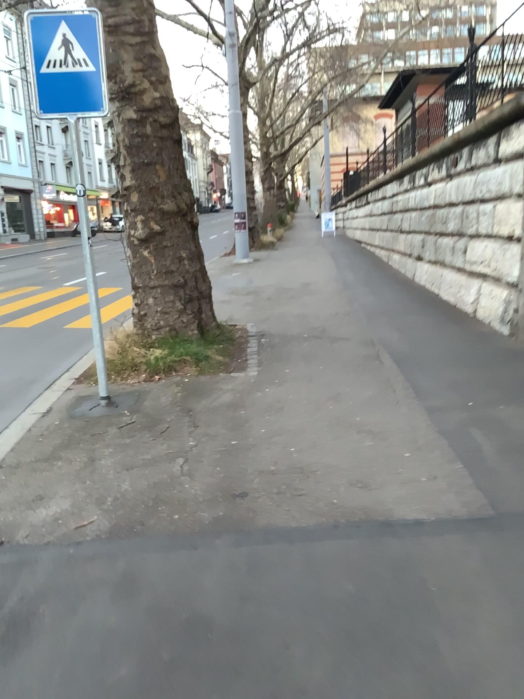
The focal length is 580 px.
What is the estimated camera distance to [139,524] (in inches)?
115

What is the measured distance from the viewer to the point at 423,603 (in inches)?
84.9

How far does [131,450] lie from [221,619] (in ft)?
6.04

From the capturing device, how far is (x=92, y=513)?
3.07 m

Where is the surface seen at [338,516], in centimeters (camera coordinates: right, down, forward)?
(38, 85, 283)

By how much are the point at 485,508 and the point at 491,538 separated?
0.25 m

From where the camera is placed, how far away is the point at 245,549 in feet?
8.61

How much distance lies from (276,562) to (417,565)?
59 centimetres

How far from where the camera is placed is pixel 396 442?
3.61 metres

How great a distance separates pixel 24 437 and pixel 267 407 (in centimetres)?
180

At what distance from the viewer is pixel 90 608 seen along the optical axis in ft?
7.50

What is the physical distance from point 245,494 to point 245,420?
112cm

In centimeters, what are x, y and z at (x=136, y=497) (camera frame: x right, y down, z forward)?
(-69, 85, 320)

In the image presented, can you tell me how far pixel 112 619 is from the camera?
2.21 meters

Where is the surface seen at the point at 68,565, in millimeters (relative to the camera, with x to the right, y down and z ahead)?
(-867, 1005, 2617)

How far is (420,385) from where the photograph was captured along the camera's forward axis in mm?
4586

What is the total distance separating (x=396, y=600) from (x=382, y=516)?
63 cm

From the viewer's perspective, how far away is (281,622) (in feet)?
6.96
